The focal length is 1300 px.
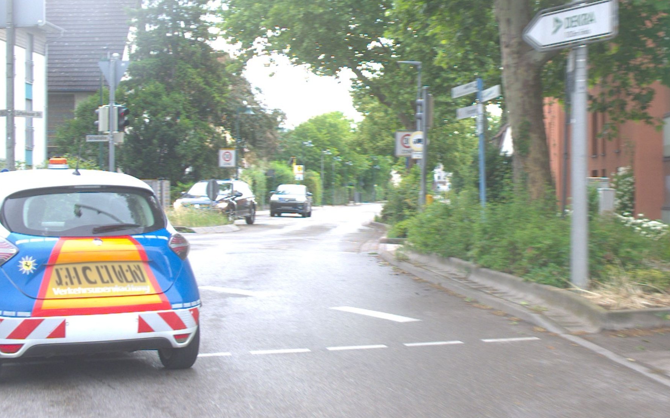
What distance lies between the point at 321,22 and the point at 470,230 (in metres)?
24.8

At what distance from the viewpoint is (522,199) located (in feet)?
54.1

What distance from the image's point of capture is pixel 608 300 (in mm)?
12425

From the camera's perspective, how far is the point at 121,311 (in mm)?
8796

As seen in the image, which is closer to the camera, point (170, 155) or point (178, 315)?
point (178, 315)

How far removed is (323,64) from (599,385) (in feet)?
117

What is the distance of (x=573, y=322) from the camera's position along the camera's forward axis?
12.1 m

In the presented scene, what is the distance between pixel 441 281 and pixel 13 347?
28.7 feet

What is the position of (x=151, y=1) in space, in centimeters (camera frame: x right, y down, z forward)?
(-916, -1030, 6501)

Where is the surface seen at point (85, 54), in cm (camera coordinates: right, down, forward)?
(-1285, -789, 6696)

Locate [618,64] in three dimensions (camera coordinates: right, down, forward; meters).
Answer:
(5.09, -2.57, 23.39)

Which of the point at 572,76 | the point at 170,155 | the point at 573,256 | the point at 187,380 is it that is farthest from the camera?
the point at 170,155

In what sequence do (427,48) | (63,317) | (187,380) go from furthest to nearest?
(427,48) > (187,380) > (63,317)

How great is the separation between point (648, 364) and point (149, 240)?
12.8 feet

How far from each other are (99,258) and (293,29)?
38.4 metres

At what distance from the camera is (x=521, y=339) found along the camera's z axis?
11.3m

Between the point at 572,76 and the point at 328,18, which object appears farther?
the point at 328,18

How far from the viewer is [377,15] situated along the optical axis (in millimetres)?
42384

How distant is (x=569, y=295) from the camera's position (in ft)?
42.3

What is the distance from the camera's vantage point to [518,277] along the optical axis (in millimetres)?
14659

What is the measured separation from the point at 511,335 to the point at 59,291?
179 inches

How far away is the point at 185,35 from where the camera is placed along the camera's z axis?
64.9m

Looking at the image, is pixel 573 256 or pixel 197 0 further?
pixel 197 0
